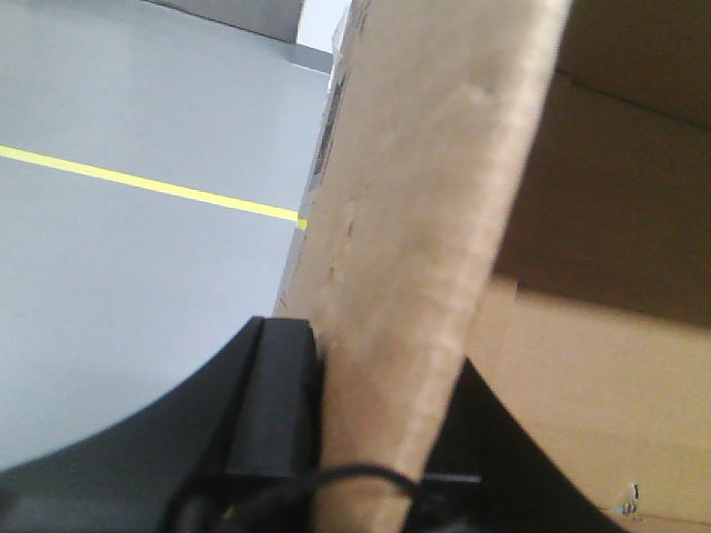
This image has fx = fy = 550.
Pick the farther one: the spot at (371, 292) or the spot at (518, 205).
the spot at (518, 205)
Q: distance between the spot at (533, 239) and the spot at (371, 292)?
0.279 m
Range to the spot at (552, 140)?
0.350 m
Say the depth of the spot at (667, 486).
0.353 m
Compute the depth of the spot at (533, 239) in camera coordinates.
0.342 m
